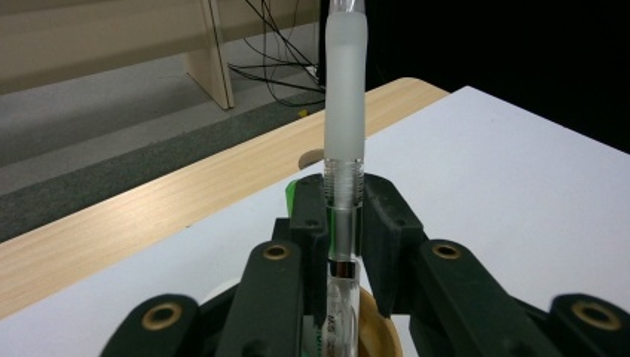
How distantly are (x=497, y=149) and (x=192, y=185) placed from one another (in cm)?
32.4

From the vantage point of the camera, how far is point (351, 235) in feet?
0.311

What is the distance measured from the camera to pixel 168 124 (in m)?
1.594

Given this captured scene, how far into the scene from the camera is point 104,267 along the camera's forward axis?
0.857ft

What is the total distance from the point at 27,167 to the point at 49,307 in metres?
1.536

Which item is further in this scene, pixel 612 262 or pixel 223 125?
pixel 223 125

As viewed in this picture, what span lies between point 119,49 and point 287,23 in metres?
0.753

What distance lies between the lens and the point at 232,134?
1.540 metres

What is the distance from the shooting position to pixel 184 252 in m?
0.248

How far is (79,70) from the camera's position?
1242mm

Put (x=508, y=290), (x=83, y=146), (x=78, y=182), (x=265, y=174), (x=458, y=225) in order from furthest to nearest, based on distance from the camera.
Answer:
(x=83, y=146) → (x=78, y=182) → (x=265, y=174) → (x=458, y=225) → (x=508, y=290)

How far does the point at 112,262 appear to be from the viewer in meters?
0.264

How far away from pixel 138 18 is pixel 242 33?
43.0cm

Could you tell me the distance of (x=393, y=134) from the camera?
36.3 centimetres

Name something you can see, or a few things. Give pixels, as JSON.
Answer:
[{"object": "upright pen", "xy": [343, 112]}]

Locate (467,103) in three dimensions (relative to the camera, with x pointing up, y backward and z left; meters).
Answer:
(0.097, -0.413, -0.196)

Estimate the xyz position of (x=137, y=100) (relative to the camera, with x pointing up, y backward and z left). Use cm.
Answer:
(43.0, -175.9, 97.3)

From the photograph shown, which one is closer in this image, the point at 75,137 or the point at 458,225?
the point at 458,225
